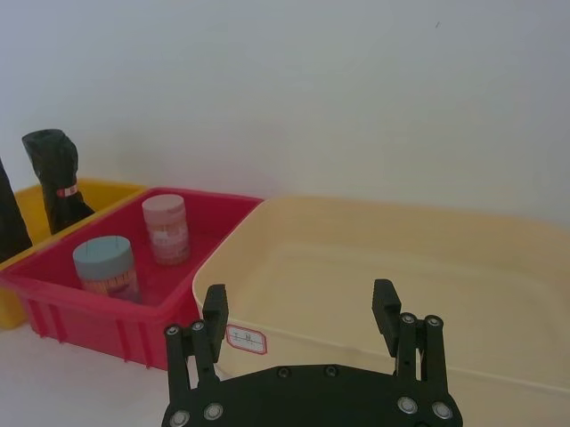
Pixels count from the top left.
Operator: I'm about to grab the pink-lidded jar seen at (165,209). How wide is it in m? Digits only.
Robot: 0.045
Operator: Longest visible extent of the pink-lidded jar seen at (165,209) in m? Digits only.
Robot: 0.089
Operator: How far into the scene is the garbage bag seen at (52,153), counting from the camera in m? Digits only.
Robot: 0.415
